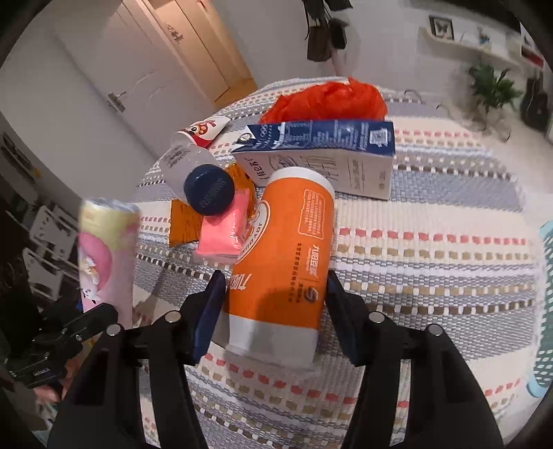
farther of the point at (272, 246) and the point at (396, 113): the point at (396, 113)
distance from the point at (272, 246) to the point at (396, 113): 23 cm
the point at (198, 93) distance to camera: 198 cm
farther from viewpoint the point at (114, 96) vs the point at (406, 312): the point at (114, 96)
